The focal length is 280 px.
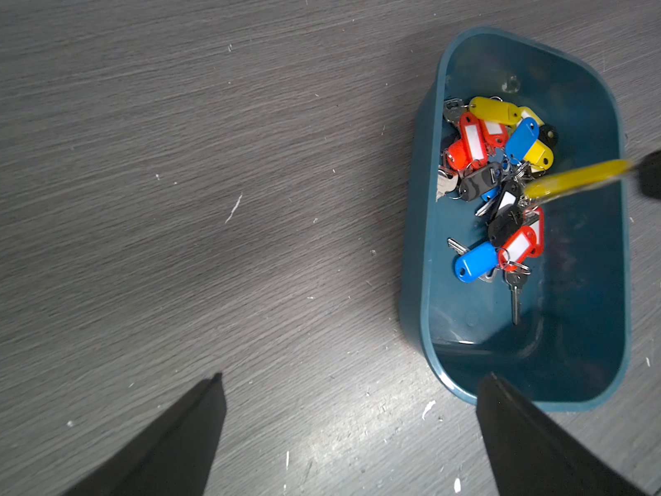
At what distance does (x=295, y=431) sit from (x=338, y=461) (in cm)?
3.9

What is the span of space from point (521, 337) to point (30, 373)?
0.36 metres

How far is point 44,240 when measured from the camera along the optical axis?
191mm

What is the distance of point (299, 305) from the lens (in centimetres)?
21.5

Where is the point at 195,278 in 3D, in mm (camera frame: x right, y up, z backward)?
(-96, -20, -204)

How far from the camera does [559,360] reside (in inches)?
8.53

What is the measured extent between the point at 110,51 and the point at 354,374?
0.955ft

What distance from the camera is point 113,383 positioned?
190 mm

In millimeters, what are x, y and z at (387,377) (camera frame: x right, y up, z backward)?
(46, -96, -221)

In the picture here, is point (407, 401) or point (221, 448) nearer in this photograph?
point (221, 448)

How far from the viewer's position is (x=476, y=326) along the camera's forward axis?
0.770ft

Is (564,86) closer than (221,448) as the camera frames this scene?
No

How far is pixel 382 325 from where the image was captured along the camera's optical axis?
8.84 inches

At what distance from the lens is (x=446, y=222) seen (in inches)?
9.44

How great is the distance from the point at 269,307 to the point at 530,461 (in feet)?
0.56

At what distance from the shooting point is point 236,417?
200 mm

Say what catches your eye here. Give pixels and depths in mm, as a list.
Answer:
- storage box (578, 353): 208 mm

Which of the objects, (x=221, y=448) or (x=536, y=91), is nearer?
(x=221, y=448)
